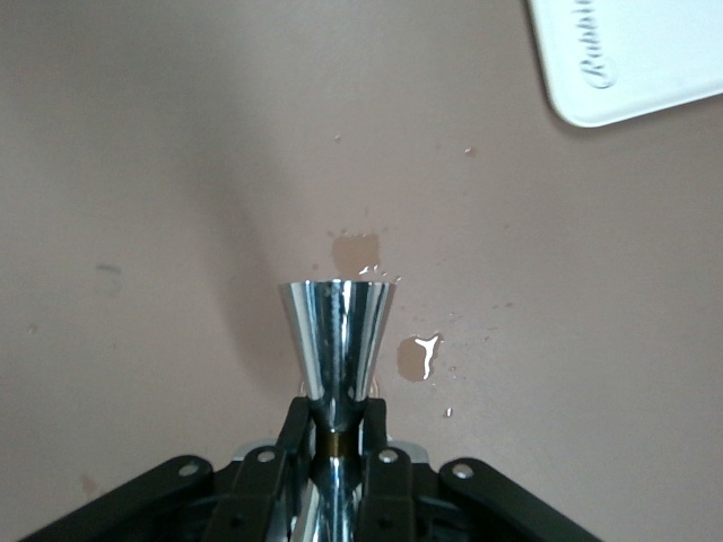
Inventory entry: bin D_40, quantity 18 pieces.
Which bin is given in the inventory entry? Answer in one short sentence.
The bin is D_40.
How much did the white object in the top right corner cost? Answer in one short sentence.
I can't tell its price from the photo.
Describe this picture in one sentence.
A black two-fingered gripper holds a shiny metal jigger above a plain greyish surface, with the corner of a white object at the top right.
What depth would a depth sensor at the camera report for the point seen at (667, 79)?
Roughly 36.0 cm
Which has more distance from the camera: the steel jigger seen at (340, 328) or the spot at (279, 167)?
The spot at (279, 167)
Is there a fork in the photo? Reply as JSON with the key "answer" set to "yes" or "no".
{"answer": "no"}
